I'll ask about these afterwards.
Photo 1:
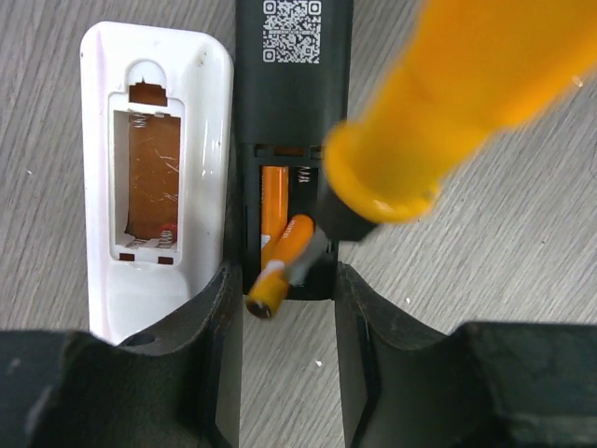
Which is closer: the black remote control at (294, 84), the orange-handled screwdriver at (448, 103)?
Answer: the orange-handled screwdriver
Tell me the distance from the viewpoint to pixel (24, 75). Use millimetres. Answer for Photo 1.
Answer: 131mm
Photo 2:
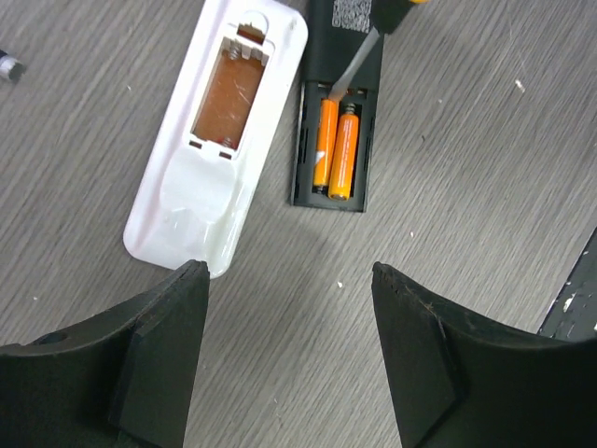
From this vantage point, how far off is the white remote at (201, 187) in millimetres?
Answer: 159mm
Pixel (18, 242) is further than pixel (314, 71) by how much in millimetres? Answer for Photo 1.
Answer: 24mm
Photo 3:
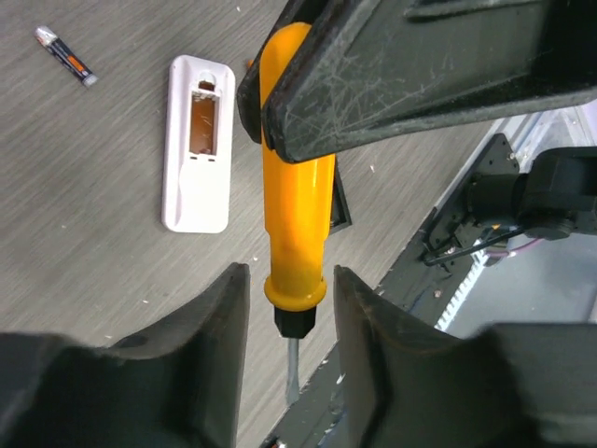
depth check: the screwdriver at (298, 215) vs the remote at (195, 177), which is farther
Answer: the remote
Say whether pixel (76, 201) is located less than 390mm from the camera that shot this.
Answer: yes
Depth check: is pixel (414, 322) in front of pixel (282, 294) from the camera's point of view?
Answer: yes
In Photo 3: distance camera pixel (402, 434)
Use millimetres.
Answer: 63mm
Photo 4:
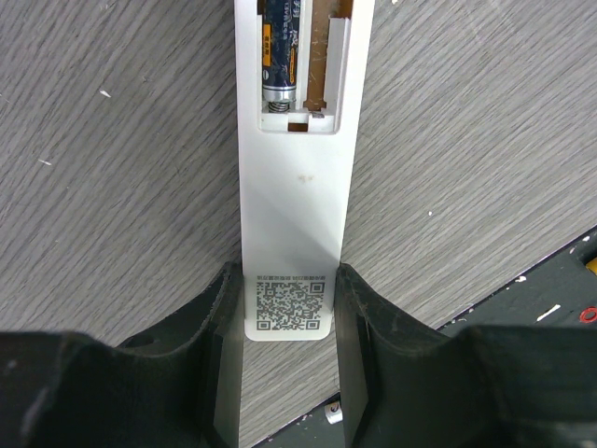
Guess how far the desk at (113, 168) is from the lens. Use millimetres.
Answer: 129mm
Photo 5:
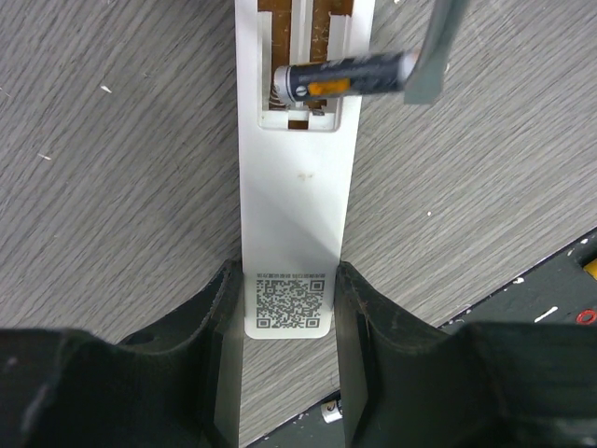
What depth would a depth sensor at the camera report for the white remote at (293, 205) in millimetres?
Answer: 118mm
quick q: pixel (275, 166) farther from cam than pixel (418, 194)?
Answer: no
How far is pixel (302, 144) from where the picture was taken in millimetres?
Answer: 108mm
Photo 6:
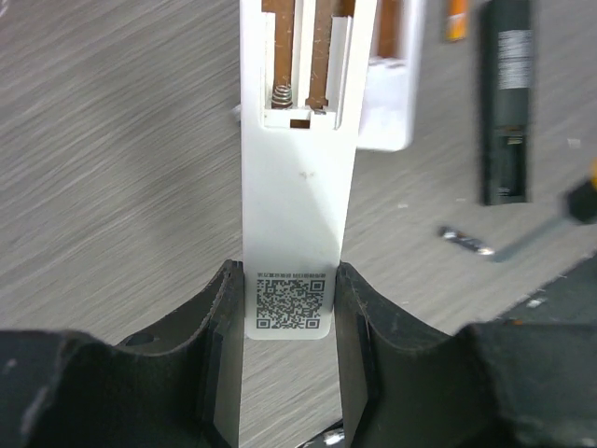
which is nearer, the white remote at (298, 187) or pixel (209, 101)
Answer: the white remote at (298, 187)
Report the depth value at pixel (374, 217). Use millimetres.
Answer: 281mm
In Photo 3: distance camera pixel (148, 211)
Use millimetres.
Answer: 276mm
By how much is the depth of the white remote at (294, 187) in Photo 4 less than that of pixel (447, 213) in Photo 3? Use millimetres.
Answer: 319mm
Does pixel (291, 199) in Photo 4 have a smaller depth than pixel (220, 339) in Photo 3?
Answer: no
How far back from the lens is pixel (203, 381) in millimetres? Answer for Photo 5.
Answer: 72mm
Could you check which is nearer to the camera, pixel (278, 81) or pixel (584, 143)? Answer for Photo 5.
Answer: pixel (278, 81)
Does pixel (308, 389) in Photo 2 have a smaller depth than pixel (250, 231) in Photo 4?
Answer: no
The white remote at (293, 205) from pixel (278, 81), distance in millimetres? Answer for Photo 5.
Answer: 38mm
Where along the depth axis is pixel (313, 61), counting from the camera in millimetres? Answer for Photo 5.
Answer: 102mm
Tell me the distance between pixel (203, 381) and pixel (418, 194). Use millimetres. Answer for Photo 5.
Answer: 105mm
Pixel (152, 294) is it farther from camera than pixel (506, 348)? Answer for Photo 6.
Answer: yes
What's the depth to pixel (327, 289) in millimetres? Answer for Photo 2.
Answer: 195mm
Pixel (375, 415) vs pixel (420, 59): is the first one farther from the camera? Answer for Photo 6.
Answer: no
